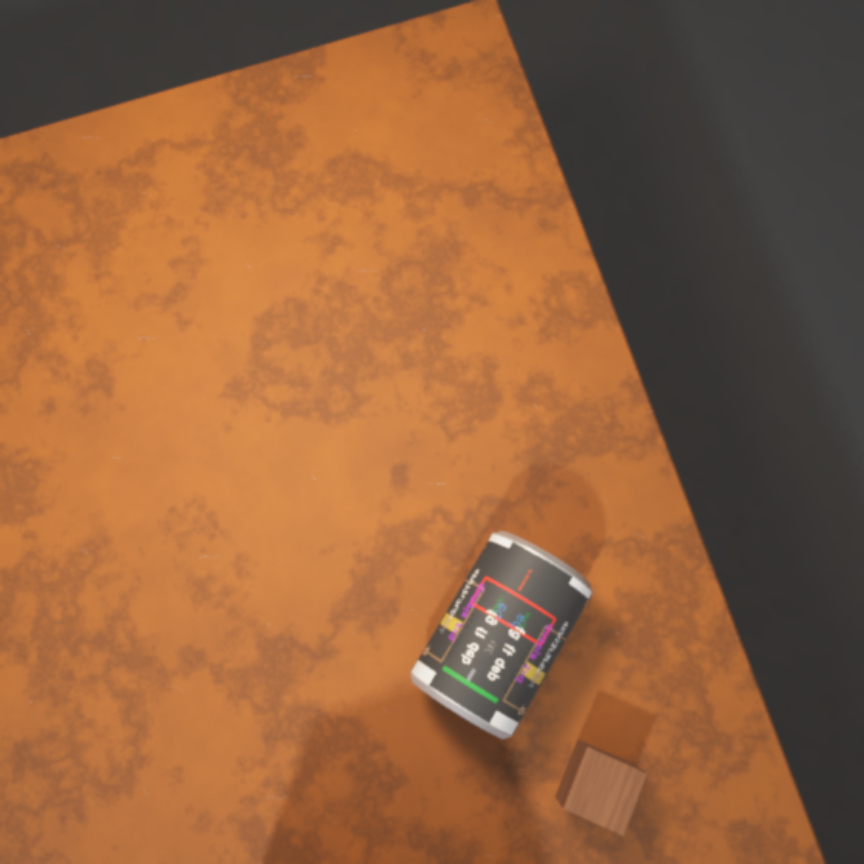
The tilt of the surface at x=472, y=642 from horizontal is 23 deg.
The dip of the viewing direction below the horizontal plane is 79 deg.
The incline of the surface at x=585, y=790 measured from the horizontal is 0 deg.
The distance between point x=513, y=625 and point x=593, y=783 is 113 millimeters.
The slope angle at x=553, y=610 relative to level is 29 deg.
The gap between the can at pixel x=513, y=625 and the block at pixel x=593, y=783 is 43 millimeters.
